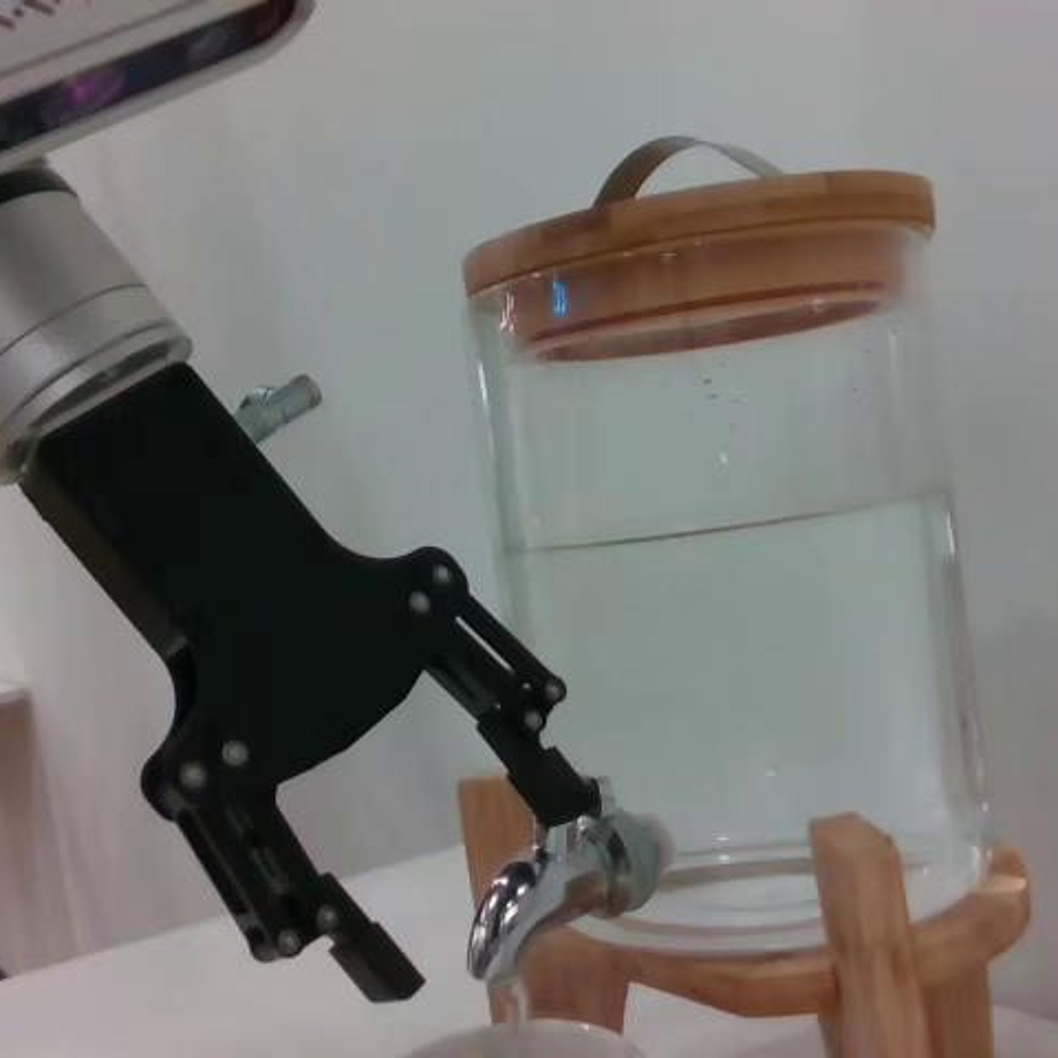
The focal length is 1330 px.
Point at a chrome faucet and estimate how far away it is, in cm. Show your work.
Pixel: (549, 873)
Edges: (482, 981), (641, 816)
Size in pixels = sqrt((641 - 482)^2 + (981 - 816)^2) = 229 px
Real size ≈ 6.6 cm
Distance = focal length * real size / size in pixels = 1330 * 6.6 / 229 = 38.3 cm
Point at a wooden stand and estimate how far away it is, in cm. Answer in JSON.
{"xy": [860, 929], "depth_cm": 36.1}
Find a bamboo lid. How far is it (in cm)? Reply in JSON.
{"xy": [697, 252], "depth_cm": 37.9}
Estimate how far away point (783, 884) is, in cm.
39.3
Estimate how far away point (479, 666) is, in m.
0.346
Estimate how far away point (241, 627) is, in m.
0.303
